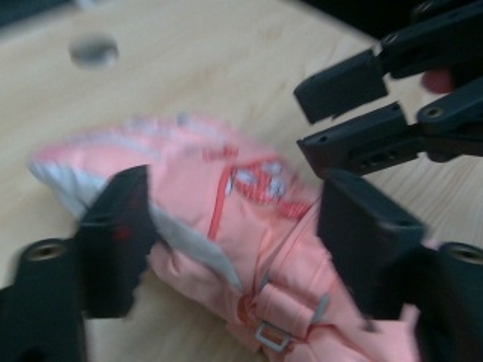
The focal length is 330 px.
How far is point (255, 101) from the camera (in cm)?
29.0
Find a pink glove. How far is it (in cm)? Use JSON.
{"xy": [242, 257], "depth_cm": 14.8}
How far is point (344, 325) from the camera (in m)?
0.136
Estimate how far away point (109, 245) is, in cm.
7.0
